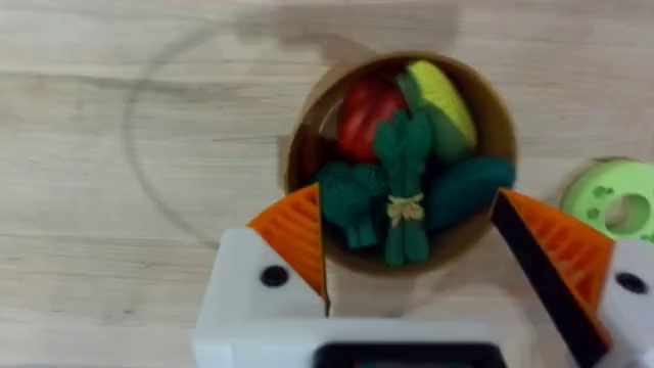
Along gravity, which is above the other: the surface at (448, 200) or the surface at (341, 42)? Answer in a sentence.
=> Of the surface at (448, 200) and the surface at (341, 42), the surface at (448, 200) is higher.
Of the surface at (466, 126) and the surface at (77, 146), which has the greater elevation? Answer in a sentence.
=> The one that's higher is the surface at (466, 126).
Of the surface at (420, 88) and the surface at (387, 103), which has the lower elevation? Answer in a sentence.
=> Of the surface at (420, 88) and the surface at (387, 103), the surface at (387, 103) is lower.
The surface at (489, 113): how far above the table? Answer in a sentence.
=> The surface at (489, 113) is 0.088 meters above the table.
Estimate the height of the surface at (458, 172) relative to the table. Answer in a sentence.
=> Measured up from the table, the surface at (458, 172) is at 0.100 meters.
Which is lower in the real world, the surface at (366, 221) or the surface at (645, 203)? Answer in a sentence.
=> Of the surface at (366, 221) and the surface at (645, 203), the surface at (645, 203) is lower.
